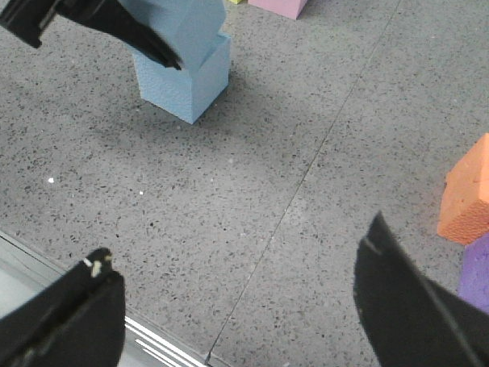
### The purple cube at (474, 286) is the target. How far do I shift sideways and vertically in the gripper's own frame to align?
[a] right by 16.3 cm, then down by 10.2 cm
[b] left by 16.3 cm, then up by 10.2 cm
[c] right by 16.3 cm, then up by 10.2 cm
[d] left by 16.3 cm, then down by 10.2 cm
[a]

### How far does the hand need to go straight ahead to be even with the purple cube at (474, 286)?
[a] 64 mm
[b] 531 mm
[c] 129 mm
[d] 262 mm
[c]

